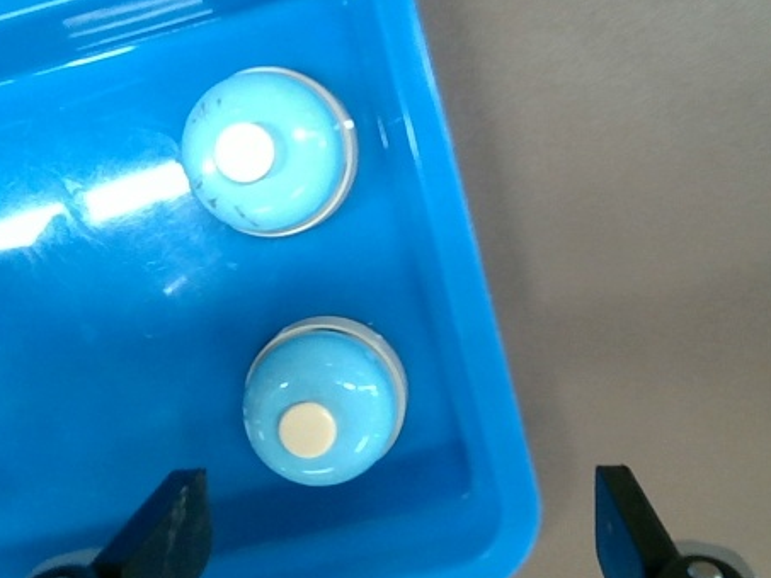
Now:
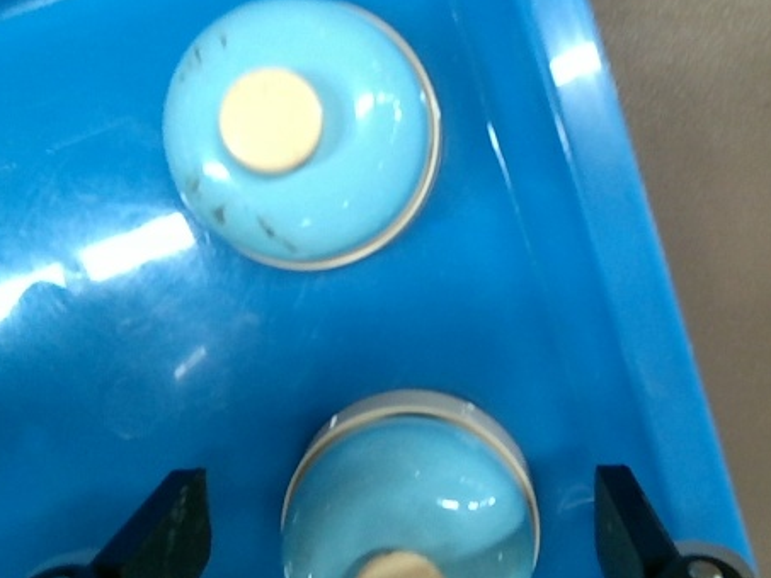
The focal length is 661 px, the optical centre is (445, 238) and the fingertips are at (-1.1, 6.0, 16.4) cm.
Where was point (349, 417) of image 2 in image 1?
[291, 330]
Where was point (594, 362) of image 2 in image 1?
[439, 306]
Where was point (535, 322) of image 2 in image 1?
[410, 278]
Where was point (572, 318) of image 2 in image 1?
[429, 277]
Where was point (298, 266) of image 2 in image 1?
[261, 234]
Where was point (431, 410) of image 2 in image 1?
[341, 328]
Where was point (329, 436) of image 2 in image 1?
[278, 340]
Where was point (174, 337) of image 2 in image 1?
[181, 274]
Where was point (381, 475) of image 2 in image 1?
[304, 362]
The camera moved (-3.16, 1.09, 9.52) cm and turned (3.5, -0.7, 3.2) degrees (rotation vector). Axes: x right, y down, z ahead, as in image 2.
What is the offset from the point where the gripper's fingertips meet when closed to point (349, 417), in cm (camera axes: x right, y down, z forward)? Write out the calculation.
In image 1: (291, 330)
Lens distortion: small
Corrected for the turn = (291, 330) rotated by (-3.5, 0.7, -3.2) degrees = (304, 380)
Parallax in x = 304 - 349 = -45 px
Pixels from centre = 304 - 445 = -141 px
Depth = (focal length * move right - pixels from centre * move ahead) / parallax = (661 * (-3.16) - (-141) * 9.52) / (-45) = (-2088.76 - (-1342.32)) / (-45) = -746.44 / (-45) = 16.6 cm
Right of the camera = (x - centre x) * depth / focal length = (349 - 445) * 16.6 / 661 = -2.4 cm
Down from the camera = (y - centre y) * depth / focal length = (417 - 238) * 16.6 / 661 = 4.5 cm
From the fingertips = (right, down, depth) - fingertips = (-2.4, 4.5, 16.6) - (-1.1, 6.0, 16.4) = (-1.3, -1.5, 0.2) cm
Would the fingertips close on that exact spot? maybe
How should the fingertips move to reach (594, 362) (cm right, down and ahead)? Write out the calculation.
In image 1: (439, 306)
Lens distortion: small
Corrected for the turn = (439, 306) rotated by (-3.5, 0.7, -3.2) degrees = (452, 347)
Parallax in x = 452 - 594 = -142 px
Pixels from centre = 452 - 445 = 7 px
Depth = (focal length * move right - pixels from centre * move ahead) / parallax = (661 * (-3.16) - 7 * 9.52) / (-142) = (-2088.76 - 66.64) / (-142) = -2155.4 / (-142) = 15.2 cm
Right of the camera = (x - centre x) * depth / focal length = (594 - 445) * 15.2 / 661 = 3.4 cm
Down from the camera = (y - centre y) * depth / focal length = (362 - 238) * 15.2 / 661 = 2.9 cm
From the fingertips = (right, down, depth) - fingertips = (3.4, 2.9, 15.2) - (-1.1, 6.0, 16.4) = (4.5, -3.1, -1.2) cm
Would the fingertips close on that exact spot? no
